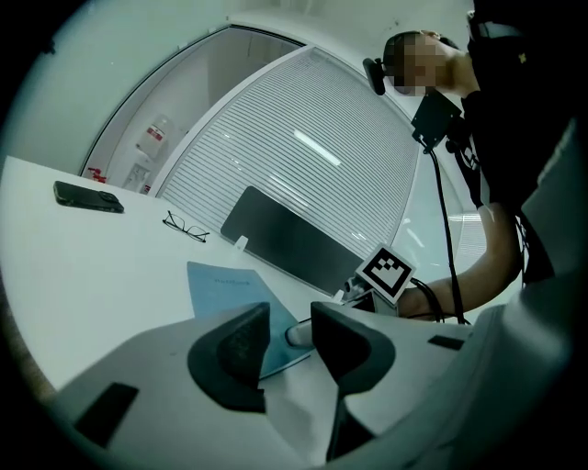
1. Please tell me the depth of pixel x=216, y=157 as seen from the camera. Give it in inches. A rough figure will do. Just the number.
22
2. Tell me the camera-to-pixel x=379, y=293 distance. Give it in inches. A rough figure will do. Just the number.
6
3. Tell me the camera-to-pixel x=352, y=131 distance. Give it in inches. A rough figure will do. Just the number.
28
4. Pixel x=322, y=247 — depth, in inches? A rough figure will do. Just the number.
24
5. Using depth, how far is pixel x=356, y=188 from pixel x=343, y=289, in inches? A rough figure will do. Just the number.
22
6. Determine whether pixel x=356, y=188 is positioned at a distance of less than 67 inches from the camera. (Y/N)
Y
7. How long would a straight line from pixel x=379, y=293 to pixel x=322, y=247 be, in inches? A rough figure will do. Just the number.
19
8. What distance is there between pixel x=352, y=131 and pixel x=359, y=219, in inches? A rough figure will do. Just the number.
22
